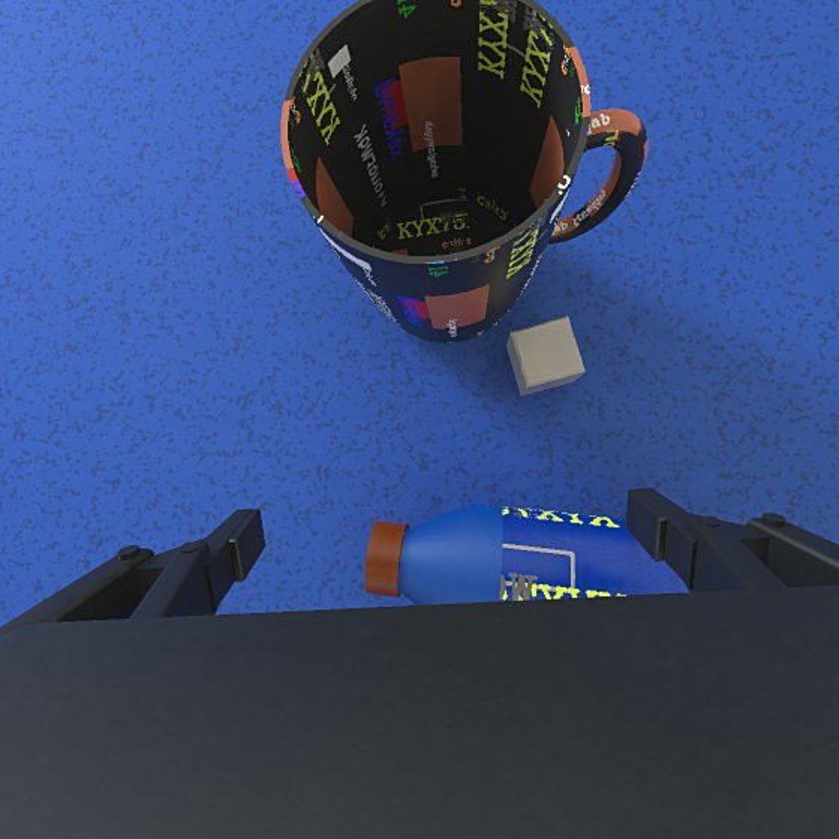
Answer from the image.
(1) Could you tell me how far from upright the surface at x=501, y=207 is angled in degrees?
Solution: 9
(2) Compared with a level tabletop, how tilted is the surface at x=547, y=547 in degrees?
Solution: 35
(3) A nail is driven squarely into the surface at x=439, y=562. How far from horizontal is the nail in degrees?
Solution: 59
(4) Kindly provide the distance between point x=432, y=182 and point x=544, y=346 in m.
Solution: 0.10
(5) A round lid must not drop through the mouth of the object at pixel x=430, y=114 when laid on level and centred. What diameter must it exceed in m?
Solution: 0.08
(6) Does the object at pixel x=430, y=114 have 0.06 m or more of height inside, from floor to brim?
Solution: Yes.
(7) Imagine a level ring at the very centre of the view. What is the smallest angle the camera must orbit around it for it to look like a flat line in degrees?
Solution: 81
